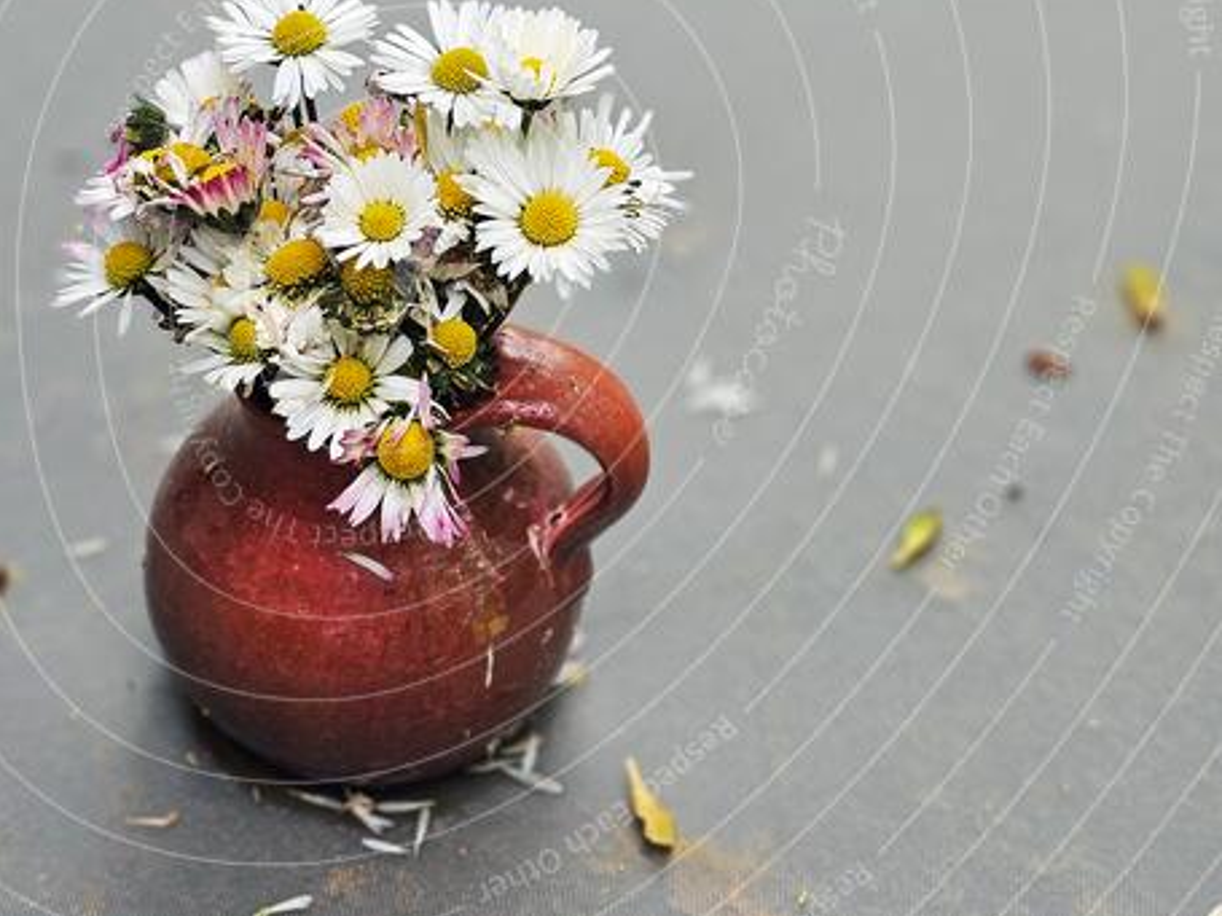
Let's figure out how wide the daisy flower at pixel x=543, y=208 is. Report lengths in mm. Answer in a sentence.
The breadth of the daisy flower at pixel x=543, y=208 is about 22 mm.

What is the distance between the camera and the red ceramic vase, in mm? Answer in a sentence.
Along the camera's viewing axis, the red ceramic vase is 484 mm out.

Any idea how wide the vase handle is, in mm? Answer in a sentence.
The breadth of the vase handle is about 21 mm.

